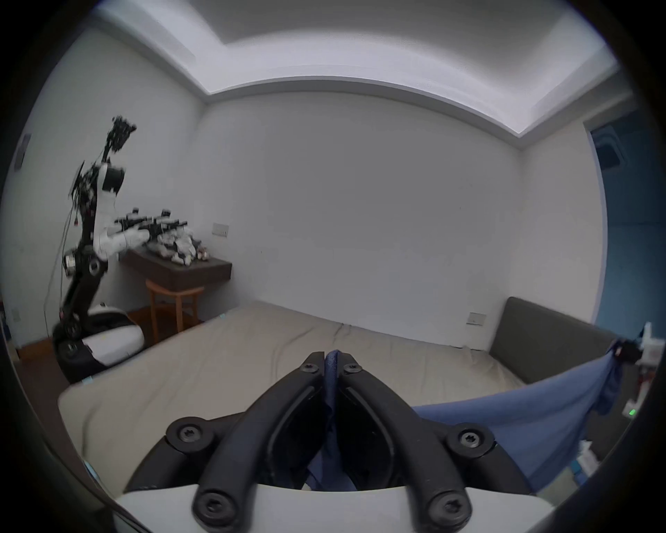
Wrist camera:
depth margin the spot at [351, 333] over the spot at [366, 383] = 1.19 metres
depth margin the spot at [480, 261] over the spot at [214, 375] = 0.64 metres
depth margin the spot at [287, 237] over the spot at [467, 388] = 0.65 metres
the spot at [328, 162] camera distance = 1.32 metres
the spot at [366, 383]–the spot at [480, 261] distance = 1.59 metres
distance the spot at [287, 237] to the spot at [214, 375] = 1.04 metres
